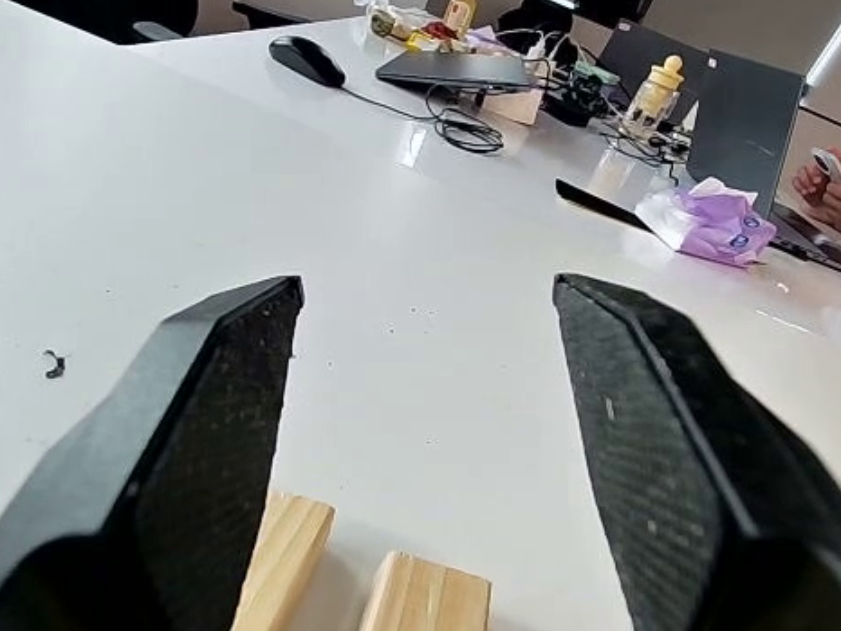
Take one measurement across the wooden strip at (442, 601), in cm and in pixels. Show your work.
Physical span: about 3.6 cm
Opposite edges: (370, 601), (489, 601)
Span in the image = 489 - 370 = 119 px
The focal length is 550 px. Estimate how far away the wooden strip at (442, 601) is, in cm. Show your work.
Depth = focal length * physical span / span in the image = 550 * 3.6 / 119 = 16.6 cm
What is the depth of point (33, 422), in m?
0.18
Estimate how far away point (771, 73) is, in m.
0.81
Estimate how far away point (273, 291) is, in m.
0.09
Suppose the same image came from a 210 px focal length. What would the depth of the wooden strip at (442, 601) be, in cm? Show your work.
Depth = focal length * physical span / span in the image = 210 * 3.6 / 119 = 6.4 cm
